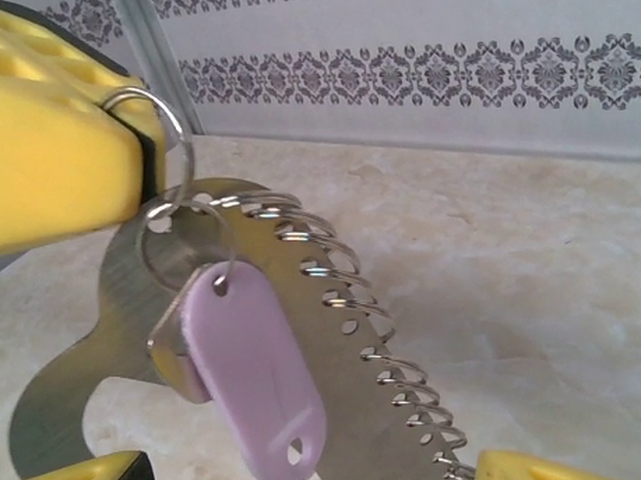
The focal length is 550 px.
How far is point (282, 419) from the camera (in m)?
0.122
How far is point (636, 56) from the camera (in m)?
0.480
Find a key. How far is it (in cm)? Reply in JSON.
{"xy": [247, 370], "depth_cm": 11.4}
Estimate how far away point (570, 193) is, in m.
0.492
